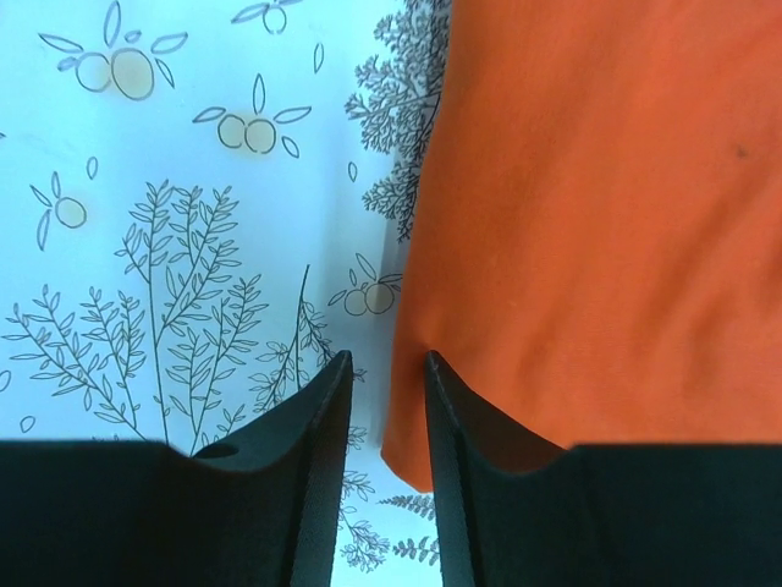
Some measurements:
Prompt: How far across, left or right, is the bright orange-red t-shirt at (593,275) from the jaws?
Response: 66 mm right, roughly.

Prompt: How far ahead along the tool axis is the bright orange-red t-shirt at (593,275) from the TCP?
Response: 24 mm or so.

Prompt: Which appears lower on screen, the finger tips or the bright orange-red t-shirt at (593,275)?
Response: In the picture, the finger tips appear lower than the bright orange-red t-shirt at (593,275).

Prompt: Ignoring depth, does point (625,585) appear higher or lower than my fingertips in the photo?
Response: Point (625,585) is lower in the photo.

